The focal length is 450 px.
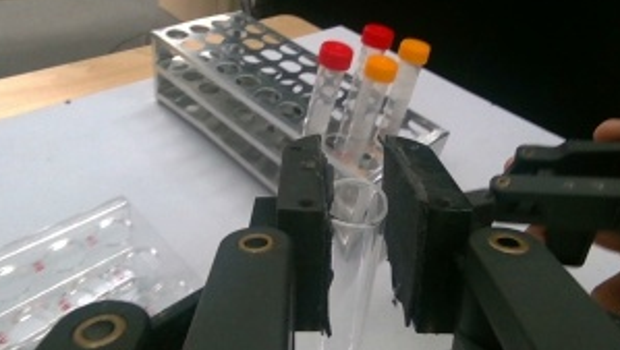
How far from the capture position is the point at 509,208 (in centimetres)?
17.8

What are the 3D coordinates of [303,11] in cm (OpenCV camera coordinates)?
(-2.2, -57.2, 156.1)

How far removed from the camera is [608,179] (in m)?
0.172

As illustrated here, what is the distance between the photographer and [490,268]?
0.067 m

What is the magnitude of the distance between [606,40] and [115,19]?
6.519 ft

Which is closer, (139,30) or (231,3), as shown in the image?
(231,3)

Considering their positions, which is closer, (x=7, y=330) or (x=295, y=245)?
(x=295, y=245)

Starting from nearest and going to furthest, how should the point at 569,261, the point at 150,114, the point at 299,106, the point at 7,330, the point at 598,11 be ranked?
the point at 7,330
the point at 569,261
the point at 299,106
the point at 150,114
the point at 598,11

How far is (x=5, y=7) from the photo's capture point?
79.11 inches

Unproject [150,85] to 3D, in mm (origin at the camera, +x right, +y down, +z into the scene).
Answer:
(-162, -90, 452)

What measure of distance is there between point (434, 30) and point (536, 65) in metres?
0.291

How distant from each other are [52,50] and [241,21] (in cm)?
171.0

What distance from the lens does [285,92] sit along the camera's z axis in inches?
13.49

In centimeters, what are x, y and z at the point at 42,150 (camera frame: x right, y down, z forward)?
(-21.3, -2.0, 35.4)

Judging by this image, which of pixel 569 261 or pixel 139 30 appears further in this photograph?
pixel 139 30

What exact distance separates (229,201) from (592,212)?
244mm

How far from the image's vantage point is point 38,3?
6.903 ft

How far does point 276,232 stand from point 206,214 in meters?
0.267

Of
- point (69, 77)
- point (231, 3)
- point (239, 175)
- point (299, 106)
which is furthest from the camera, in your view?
point (231, 3)

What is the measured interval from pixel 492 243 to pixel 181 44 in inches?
13.87

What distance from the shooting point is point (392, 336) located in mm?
281

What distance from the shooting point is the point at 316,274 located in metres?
0.082

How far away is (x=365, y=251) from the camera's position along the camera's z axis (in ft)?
0.324
